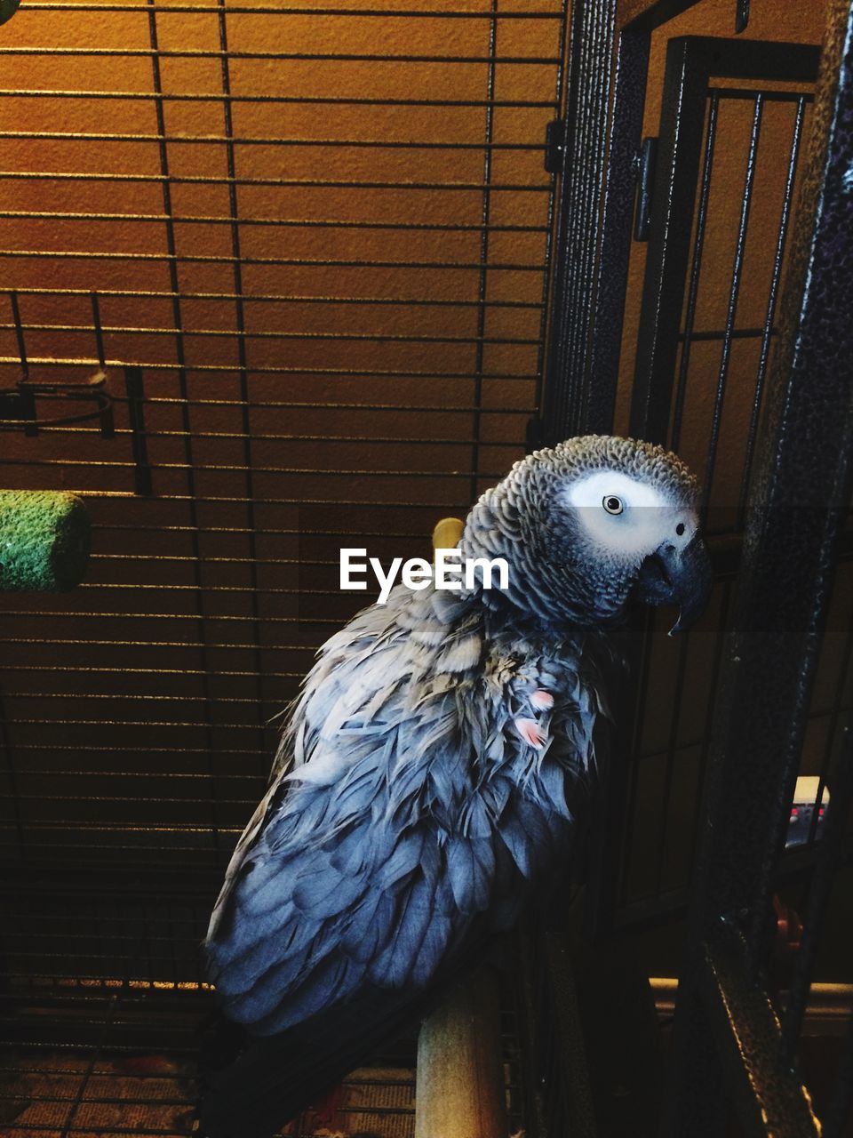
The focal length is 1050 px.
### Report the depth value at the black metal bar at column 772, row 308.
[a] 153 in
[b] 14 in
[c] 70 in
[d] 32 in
b

